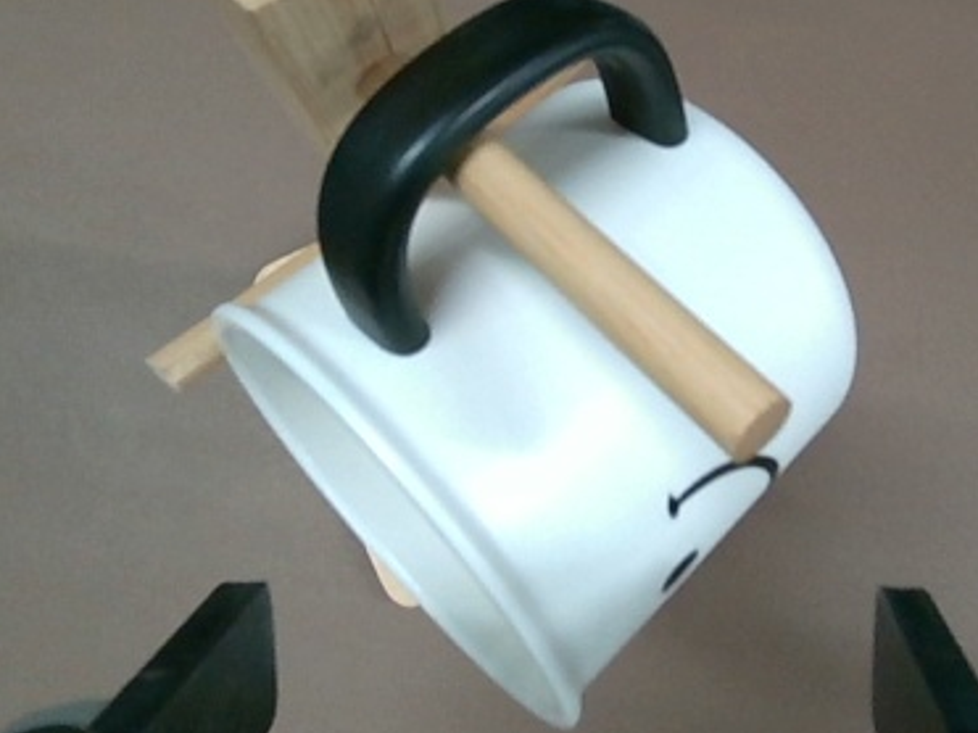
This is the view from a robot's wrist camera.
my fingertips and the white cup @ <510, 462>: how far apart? 3.7 cm
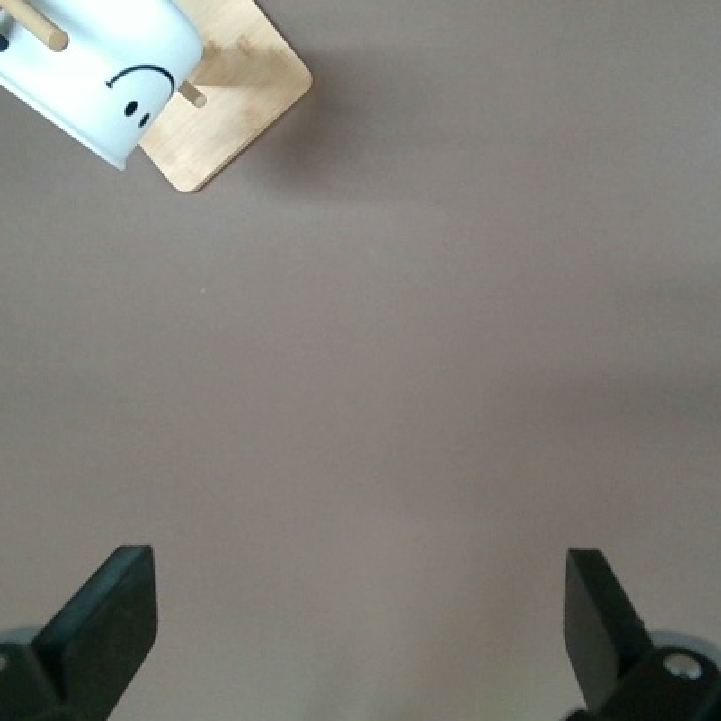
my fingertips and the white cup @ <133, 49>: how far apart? 30.2 cm
